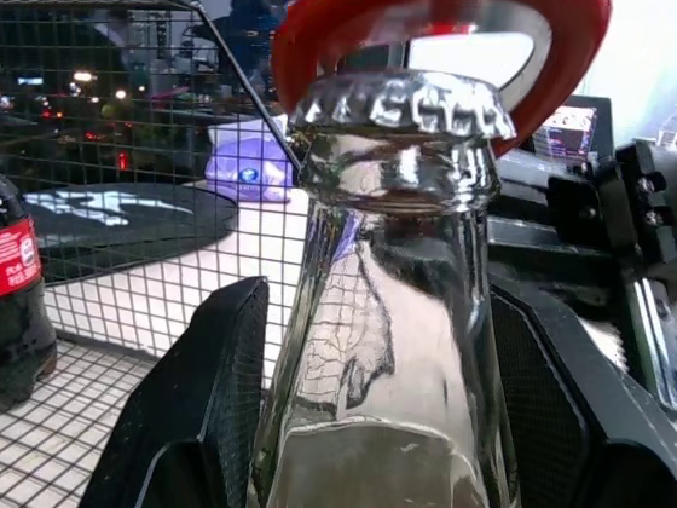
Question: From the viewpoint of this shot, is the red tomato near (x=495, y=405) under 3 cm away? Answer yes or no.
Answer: No red tomato in this image

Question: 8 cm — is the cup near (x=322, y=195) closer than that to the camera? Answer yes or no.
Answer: Cup not found

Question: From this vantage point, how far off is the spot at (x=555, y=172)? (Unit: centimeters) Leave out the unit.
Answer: 14.3

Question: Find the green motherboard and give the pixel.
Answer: No green motherboard visible

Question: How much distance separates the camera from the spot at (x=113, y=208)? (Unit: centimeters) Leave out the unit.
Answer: 49.5

